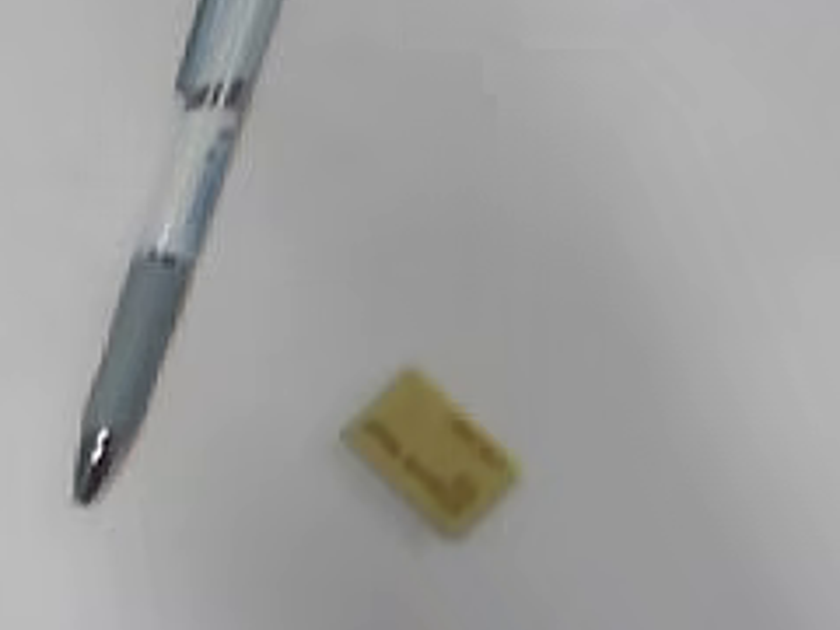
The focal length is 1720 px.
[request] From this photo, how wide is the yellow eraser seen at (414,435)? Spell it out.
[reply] Two centimetres
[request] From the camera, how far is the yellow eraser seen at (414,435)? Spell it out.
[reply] Thirty-five centimetres
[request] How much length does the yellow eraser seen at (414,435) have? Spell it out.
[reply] Three centimetres
